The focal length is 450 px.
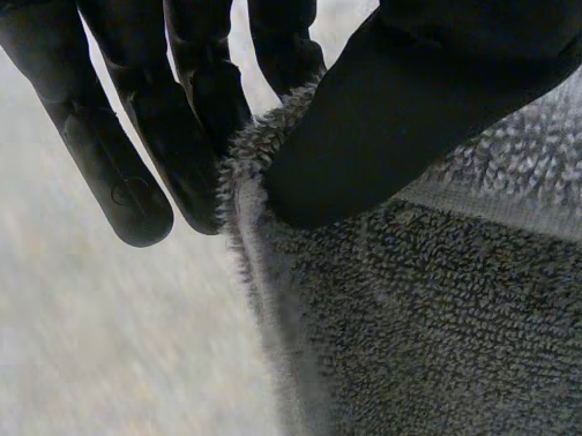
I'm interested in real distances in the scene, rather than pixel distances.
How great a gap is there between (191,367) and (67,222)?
0.890ft

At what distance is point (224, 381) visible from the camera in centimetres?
65.2

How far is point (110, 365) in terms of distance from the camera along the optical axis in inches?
23.89

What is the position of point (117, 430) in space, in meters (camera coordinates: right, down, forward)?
(-0.240, 0.295, 0.598)

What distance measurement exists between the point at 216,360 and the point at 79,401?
0.195 metres

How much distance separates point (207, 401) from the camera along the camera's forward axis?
0.640 meters

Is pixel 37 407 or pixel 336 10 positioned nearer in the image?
pixel 37 407

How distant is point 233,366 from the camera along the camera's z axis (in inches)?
25.93

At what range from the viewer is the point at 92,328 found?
0.606 m

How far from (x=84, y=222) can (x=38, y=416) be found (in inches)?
10.64

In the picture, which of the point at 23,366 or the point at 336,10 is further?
the point at 336,10

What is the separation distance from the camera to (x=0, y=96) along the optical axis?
611 millimetres

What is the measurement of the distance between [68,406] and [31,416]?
0.047m

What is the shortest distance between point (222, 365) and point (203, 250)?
0.171 m

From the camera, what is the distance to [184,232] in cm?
66.2

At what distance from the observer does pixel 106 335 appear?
24.05 inches

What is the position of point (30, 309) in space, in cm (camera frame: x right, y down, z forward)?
(-35.3, 12.4, 58.6)

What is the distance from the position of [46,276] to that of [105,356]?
0.453 feet

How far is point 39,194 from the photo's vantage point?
610 millimetres

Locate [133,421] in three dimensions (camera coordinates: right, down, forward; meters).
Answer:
(-0.220, 0.285, 0.606)
